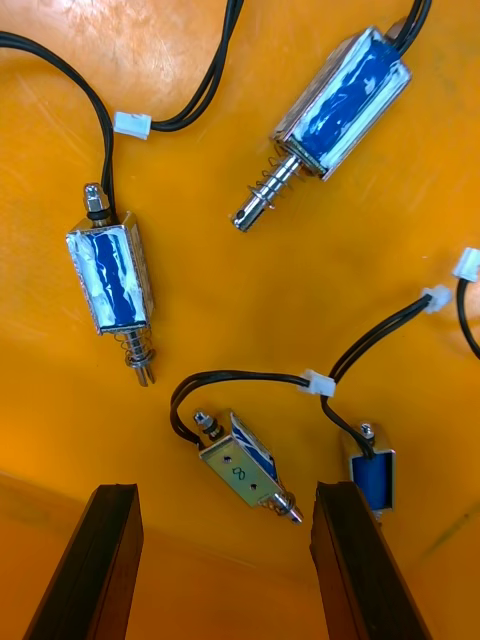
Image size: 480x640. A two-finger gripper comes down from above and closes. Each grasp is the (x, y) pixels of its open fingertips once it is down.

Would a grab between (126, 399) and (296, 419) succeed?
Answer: Yes

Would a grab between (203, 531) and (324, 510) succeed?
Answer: No

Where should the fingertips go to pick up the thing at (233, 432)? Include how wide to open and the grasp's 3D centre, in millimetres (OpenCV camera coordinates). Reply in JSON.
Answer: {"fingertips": [[192, 466], [339, 338]], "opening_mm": 67, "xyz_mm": [10, 31, 127]}

